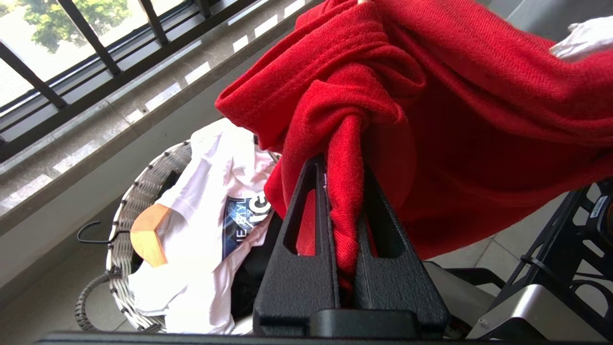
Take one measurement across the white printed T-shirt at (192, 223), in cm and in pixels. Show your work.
Real size ≈ 21.0 cm
Endpoints: (147, 208), (257, 246)
Size in pixels = sqrt((257 - 147)^2 + (246 - 208)^2) = 116 px
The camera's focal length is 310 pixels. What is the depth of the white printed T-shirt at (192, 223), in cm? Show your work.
Depth = focal length * real size / size in pixels = 310 * 21.0 / 116 = 56.1 cm
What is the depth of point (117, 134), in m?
0.69
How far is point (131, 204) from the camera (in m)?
0.58
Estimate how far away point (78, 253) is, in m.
0.84
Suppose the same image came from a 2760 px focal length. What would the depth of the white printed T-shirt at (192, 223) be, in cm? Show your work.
Depth = focal length * real size / size in pixels = 2760 * 21.0 / 116 = 499.7 cm
